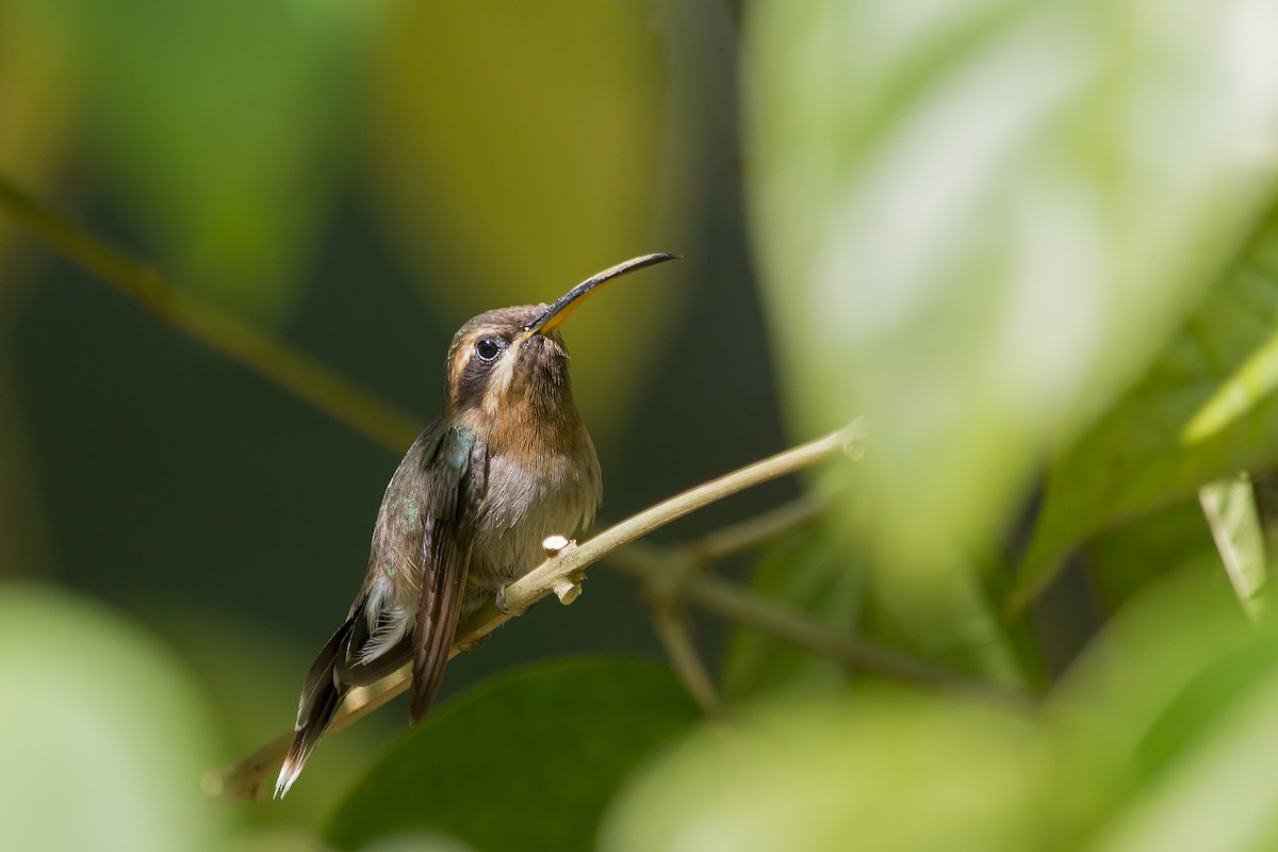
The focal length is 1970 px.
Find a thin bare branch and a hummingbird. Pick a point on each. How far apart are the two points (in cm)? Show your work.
Thin bare branch: at (541, 587), depth: about 22.9 cm
Hummingbird: at (462, 510), depth: about 28.7 cm
Offset in the image plane: about 1.6 cm
Depth offset = 28.7 - 22.9 = 5.8 cm
Straight-line distance = sqrt(offset in the image plane^2 + depth offset^2) = sqrt(1.6^2 + 5.8^2) = 6.0 cm
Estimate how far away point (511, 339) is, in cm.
29.2
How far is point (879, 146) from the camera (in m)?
0.161
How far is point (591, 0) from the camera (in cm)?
24.1
